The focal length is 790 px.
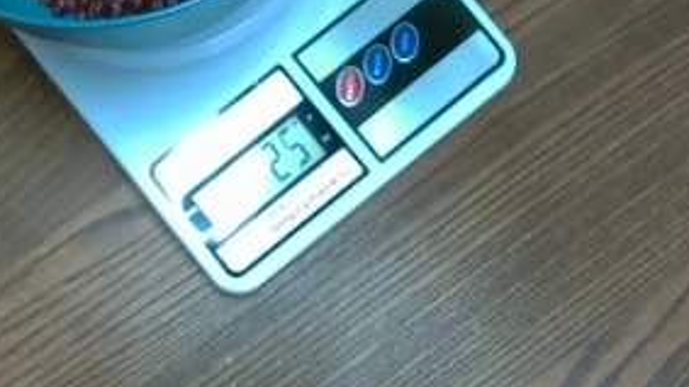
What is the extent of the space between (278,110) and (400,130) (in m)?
0.05

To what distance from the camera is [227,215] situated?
303 millimetres

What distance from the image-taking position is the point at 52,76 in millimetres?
303

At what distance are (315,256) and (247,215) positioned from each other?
0.03m

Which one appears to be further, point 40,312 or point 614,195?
point 614,195

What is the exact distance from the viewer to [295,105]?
311 mm

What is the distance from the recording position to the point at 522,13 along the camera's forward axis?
35.0 centimetres

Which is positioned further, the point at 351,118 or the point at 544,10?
the point at 544,10

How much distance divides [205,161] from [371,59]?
77mm

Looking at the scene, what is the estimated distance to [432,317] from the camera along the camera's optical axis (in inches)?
12.59

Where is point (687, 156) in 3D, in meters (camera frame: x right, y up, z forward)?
(0.136, 0.015, 0.343)

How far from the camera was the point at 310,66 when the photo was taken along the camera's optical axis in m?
0.31

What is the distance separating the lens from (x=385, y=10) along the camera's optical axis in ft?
1.05

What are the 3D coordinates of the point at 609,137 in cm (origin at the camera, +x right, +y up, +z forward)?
(10.6, 2.3, 34.2)

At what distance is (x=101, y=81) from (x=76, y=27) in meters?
0.08

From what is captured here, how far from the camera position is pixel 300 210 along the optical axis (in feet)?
1.01

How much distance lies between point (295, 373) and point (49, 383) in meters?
0.10

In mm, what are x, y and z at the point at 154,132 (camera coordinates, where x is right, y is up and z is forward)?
(-75, 24, 302)

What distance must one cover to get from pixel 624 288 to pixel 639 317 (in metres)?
0.01

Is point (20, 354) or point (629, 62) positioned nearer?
point (20, 354)

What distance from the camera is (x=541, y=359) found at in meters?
0.32
